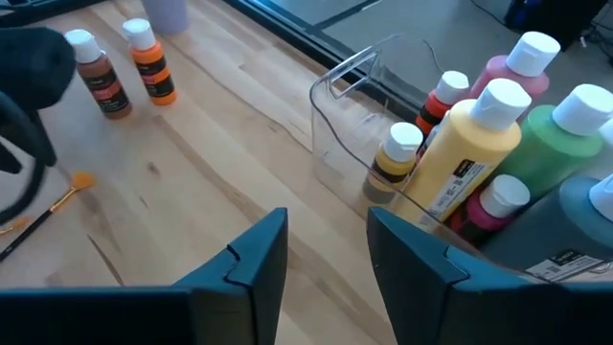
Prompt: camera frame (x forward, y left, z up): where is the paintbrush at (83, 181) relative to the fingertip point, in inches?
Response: (8.4, 9.6, 0.2)

